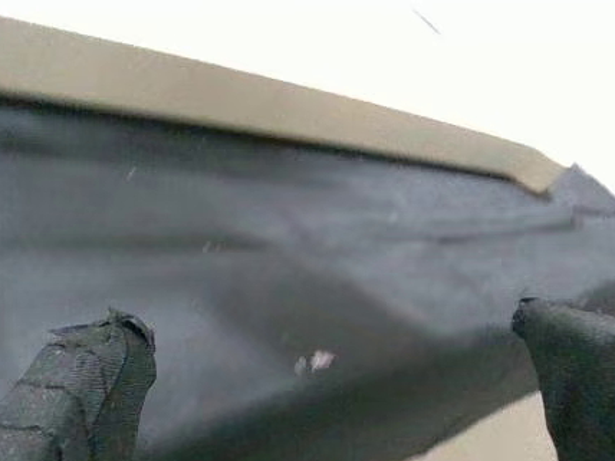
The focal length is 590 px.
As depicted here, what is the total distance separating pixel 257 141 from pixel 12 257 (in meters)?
0.177

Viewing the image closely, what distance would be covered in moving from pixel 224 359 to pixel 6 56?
5.41 inches

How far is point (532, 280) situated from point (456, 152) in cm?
12.7

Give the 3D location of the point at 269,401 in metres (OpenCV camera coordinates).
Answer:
(-0.013, 0.058, 0.193)

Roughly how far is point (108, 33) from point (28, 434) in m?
0.210

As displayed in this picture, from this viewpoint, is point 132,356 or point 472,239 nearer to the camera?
point 132,356

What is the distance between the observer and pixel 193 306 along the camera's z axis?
20.8 cm

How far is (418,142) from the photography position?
0.431 meters

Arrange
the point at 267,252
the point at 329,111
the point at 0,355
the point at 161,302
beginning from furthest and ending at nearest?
the point at 329,111
the point at 267,252
the point at 161,302
the point at 0,355

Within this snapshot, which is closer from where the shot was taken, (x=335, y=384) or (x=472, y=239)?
(x=335, y=384)

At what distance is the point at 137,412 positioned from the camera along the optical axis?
0.089 m

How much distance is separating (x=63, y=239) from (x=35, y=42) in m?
0.077

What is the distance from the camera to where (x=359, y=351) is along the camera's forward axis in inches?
9.47

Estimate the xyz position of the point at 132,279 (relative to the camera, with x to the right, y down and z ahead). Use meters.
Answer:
(-0.061, 0.017, 0.202)

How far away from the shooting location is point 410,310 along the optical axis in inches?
11.33

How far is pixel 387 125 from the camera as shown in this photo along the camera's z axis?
393 mm

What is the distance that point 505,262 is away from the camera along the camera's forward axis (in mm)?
403

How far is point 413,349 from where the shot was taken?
10.40 inches

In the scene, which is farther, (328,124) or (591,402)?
(328,124)

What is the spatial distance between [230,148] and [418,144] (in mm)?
173

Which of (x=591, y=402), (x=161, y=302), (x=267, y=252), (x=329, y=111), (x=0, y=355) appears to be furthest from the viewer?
(x=329, y=111)

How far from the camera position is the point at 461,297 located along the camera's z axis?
0.329 meters

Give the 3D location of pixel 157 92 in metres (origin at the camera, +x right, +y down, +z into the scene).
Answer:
(-0.069, -0.063, 0.270)
